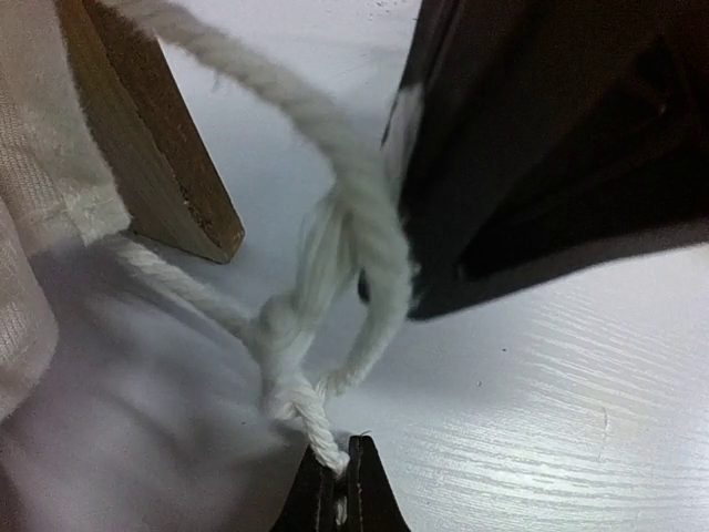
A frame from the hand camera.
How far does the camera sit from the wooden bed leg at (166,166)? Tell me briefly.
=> The wooden bed leg at (166,166) sits 8 cm from the camera.
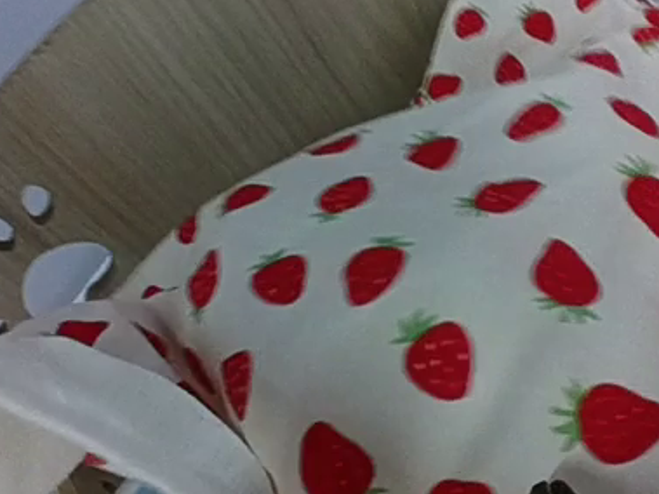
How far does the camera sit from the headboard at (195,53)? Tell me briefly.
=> The headboard at (195,53) sits 25 cm from the camera.
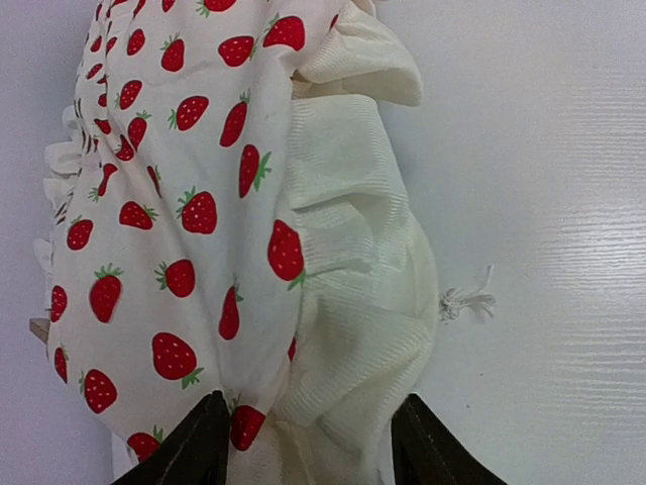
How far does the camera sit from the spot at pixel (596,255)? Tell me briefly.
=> The spot at pixel (596,255) sits 17 cm from the camera.
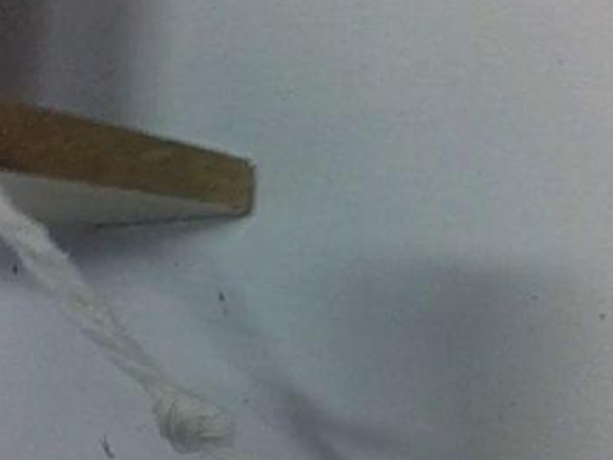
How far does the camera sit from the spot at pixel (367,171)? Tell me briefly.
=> The spot at pixel (367,171) sits 13 cm from the camera.
